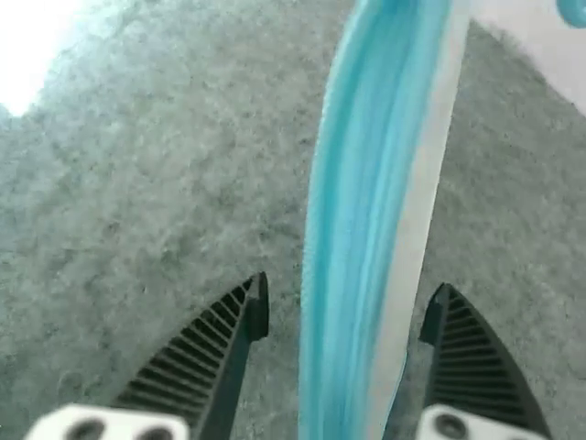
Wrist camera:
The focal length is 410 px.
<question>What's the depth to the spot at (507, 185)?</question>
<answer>Approximately 12.4 in</answer>
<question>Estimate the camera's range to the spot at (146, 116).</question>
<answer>Approximately 11.3 in</answer>
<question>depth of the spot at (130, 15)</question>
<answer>Approximately 12.5 in</answer>
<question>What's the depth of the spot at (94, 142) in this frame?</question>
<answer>Approximately 10.7 in</answer>
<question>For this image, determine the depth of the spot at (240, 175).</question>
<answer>Approximately 11.1 in</answer>
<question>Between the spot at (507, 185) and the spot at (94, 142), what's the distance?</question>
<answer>Approximately 11.7 in</answer>
